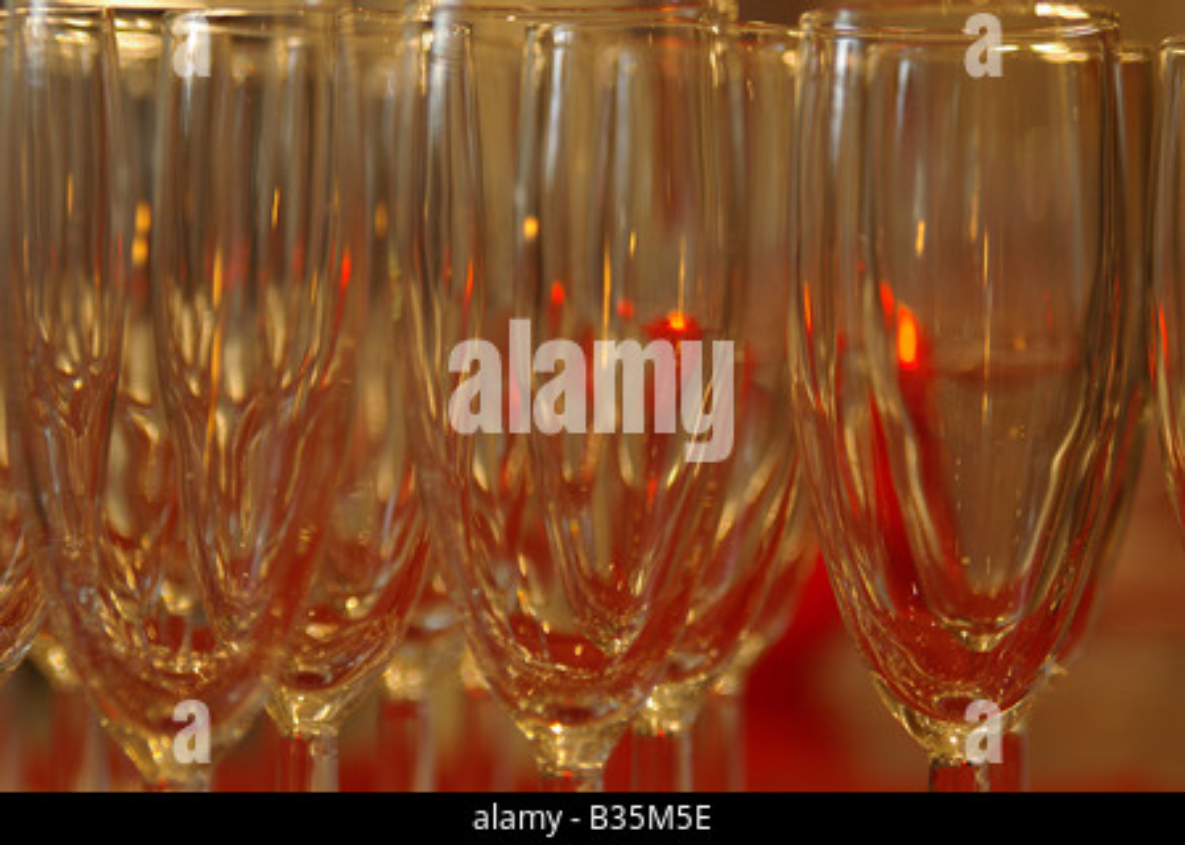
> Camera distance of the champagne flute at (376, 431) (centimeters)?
It's 53.5 cm away.
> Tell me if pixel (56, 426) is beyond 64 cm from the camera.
no
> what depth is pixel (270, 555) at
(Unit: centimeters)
Approximately 46.5 cm.
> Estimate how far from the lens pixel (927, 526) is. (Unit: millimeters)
Its depth is about 461 mm.
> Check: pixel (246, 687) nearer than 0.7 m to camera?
yes
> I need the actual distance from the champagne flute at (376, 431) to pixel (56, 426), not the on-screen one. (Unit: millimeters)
About 77 mm.
